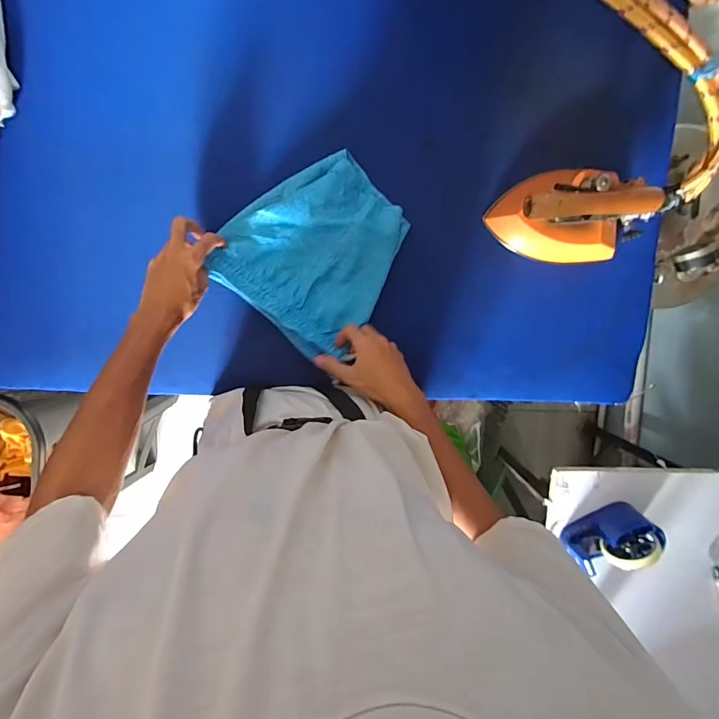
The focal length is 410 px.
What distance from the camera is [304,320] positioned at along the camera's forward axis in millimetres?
588

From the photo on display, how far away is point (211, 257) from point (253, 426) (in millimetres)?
245

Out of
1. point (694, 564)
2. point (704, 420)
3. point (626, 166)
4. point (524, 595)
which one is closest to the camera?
point (524, 595)

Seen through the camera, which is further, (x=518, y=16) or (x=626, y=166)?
(x=626, y=166)

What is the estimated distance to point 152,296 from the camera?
0.506 metres

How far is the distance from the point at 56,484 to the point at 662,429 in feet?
4.952

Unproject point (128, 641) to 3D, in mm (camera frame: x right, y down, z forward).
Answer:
(-115, 140, 204)

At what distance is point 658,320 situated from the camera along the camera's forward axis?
1234 mm

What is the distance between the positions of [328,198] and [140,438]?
1138mm

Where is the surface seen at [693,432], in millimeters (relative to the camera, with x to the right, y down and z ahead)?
(954, 210, 1167)

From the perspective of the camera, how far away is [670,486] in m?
0.773

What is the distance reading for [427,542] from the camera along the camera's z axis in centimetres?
26.7

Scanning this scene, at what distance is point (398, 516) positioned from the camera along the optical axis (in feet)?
0.920

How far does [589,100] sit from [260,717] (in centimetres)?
76.2

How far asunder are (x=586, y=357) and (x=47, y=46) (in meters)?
0.889

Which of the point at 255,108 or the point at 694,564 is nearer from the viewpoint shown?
the point at 255,108

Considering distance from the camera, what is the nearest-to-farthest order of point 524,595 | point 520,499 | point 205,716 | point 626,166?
point 205,716, point 524,595, point 626,166, point 520,499

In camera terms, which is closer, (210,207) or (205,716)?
(205,716)

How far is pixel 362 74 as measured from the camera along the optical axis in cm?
57.9

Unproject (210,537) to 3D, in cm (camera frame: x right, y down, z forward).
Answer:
(-9.4, 11.3, 25.9)

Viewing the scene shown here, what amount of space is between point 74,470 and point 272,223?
376 mm

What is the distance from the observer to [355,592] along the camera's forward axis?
220mm

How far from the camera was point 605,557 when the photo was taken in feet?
2.383
